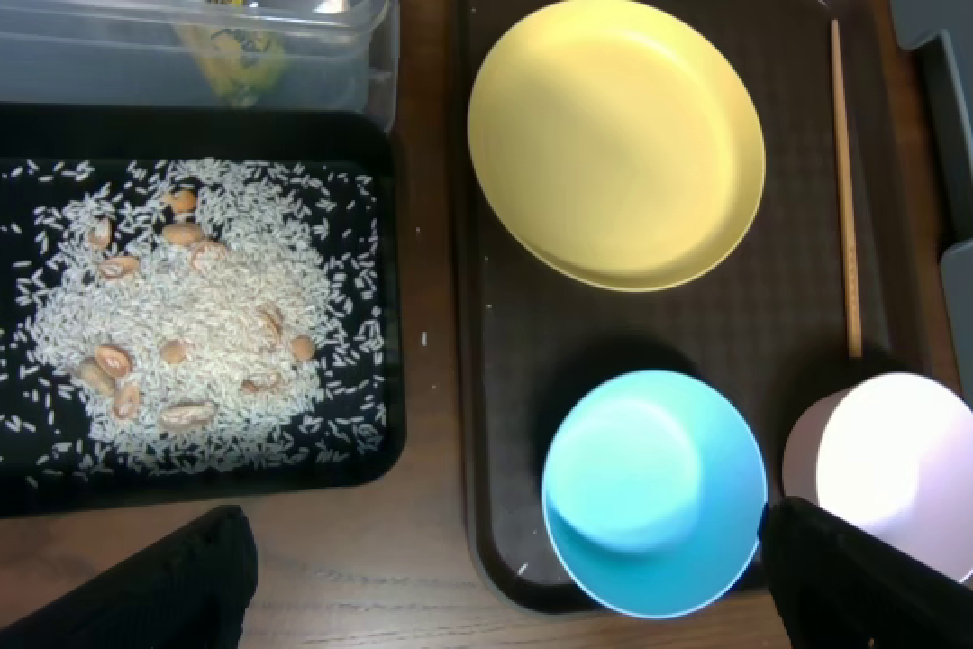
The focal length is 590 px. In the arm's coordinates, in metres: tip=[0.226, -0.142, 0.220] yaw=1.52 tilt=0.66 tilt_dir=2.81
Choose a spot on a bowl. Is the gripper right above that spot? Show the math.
Bowl: pixel (653, 469)
Spot straight below the gripper: (409, 459)
Offset right in the image ≈ 0.134 m
Offset up in the image ≈ -0.004 m
Image right, in the arm's axes = (cos(yaw), sin(yaw)) = (cos(1.52), sin(1.52)) = (0.051, 0.999)
Image up, in the arm's axes = (-sin(yaw), cos(yaw)) = (-0.999, 0.051)
Move = offset right * image right + offset up * image up = 0.134 * (0.051, 0.999) + (-0.004) * (-0.999, 0.051) = (0.011, 0.134) m
Goal = tip + move = (0.226, -0.142) + (0.011, 0.134) = (0.237, -0.008) m
Length of the move = sqrt(0.011^2 + 0.134^2) = 0.134 m
Lined up (within 0.02 m)? 0.134 >= 0.02, so no
